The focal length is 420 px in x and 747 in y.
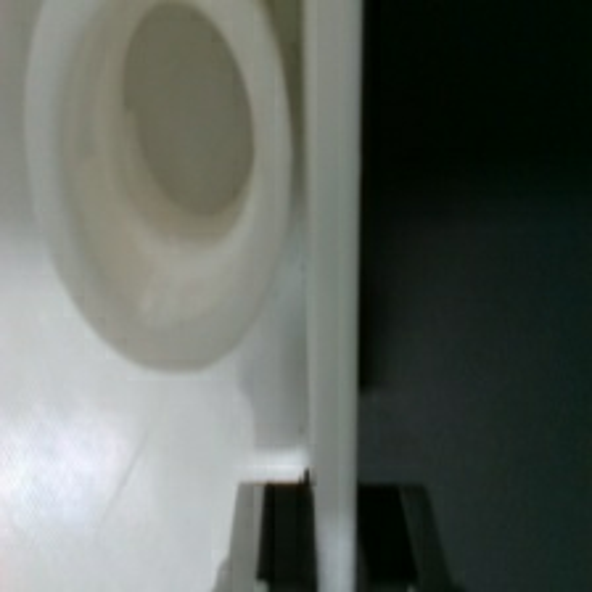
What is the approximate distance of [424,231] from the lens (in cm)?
9.1

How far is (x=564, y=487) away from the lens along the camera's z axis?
0.351 ft

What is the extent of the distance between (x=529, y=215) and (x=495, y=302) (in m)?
0.013

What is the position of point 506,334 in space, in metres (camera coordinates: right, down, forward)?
(0.047, 0.006, 0.097)

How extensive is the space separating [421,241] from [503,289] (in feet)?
0.066

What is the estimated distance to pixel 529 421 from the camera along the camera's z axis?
102 millimetres

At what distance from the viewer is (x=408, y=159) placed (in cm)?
8.7

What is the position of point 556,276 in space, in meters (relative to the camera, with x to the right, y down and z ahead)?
(0.057, -0.002, 0.094)

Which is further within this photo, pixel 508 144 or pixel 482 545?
pixel 482 545

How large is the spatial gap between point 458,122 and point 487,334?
0.029 metres

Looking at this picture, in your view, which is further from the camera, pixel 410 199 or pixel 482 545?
pixel 482 545

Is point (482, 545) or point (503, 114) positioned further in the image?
point (482, 545)

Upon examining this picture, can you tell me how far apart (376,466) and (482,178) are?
4.5cm

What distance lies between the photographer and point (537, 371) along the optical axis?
99mm

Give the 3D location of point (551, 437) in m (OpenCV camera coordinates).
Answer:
(0.062, 0.020, 0.103)

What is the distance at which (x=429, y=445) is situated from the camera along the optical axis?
0.338ft

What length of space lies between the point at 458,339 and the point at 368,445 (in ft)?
0.084

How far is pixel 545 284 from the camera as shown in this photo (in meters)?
0.094

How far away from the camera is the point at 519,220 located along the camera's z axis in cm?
9.0

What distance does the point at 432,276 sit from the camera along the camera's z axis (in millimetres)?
93

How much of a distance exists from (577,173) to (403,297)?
3.9 cm
